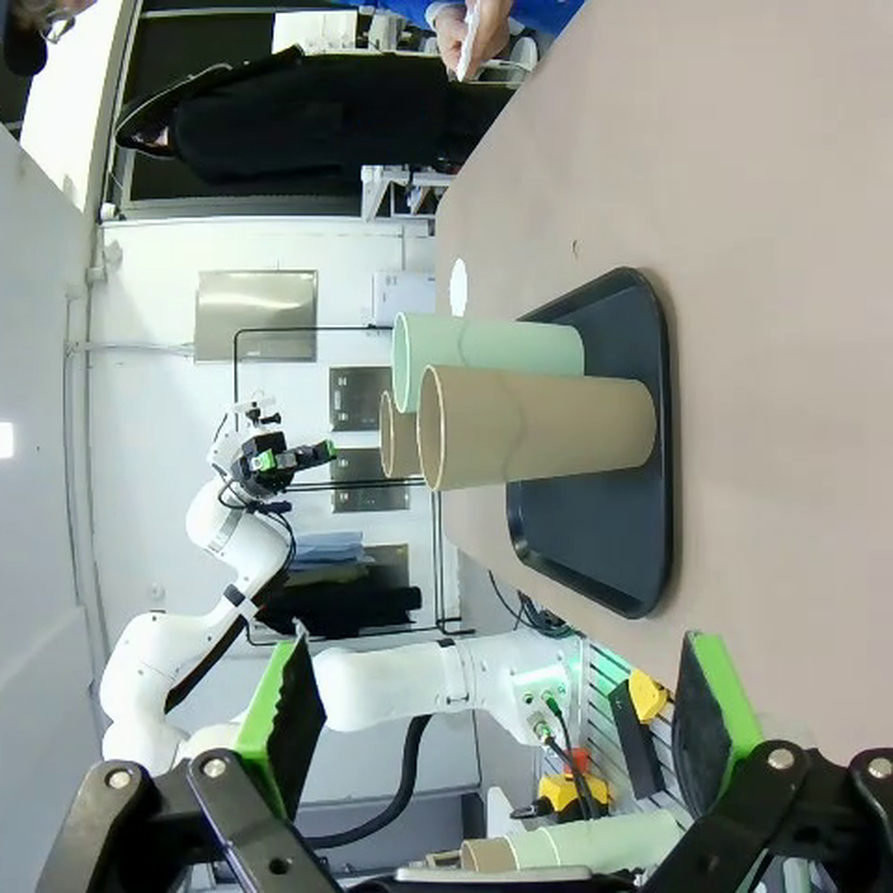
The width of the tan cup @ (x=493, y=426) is 7 cm.
